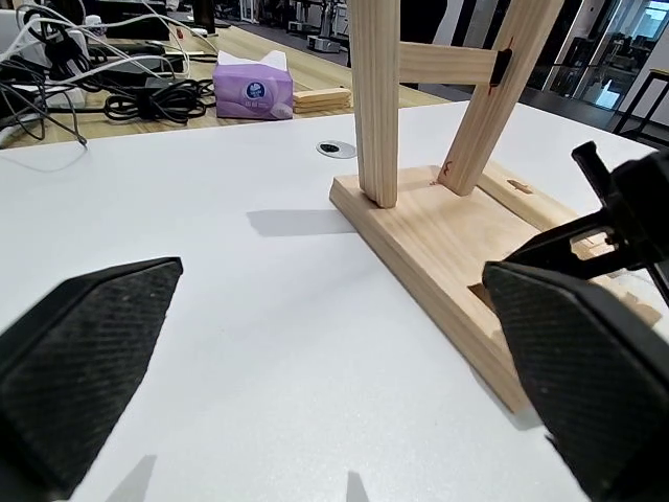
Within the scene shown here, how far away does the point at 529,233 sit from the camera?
301mm

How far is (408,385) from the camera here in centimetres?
18.8

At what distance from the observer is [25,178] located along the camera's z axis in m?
0.29

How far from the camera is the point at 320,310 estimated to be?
0.22 meters

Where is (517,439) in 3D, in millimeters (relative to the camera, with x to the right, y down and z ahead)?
(100, 97, 172)

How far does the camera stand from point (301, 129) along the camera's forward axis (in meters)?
0.50

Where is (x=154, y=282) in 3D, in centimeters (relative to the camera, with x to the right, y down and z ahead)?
(-4.8, 0.6, 8.4)

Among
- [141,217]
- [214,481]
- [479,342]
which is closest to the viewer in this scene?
[214,481]

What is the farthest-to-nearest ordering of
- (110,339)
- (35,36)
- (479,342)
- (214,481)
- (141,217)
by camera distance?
(35,36) → (141,217) → (479,342) → (214,481) → (110,339)

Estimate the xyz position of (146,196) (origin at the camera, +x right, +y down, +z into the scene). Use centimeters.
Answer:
(-17.6, -6.1, 29.9)

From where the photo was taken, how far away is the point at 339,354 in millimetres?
197

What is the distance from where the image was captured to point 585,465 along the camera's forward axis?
0.06 metres

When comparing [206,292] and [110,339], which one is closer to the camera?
[110,339]

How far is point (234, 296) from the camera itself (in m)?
0.22

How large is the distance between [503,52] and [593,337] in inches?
11.03

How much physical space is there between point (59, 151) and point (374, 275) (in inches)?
14.39

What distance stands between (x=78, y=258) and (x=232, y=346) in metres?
0.14

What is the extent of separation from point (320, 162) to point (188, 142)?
0.554ft

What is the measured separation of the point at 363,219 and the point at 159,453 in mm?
221

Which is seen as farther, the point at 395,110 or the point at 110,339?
the point at 395,110

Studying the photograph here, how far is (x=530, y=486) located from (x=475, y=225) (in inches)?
8.06

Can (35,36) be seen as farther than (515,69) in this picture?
Yes

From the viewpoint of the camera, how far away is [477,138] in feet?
0.98
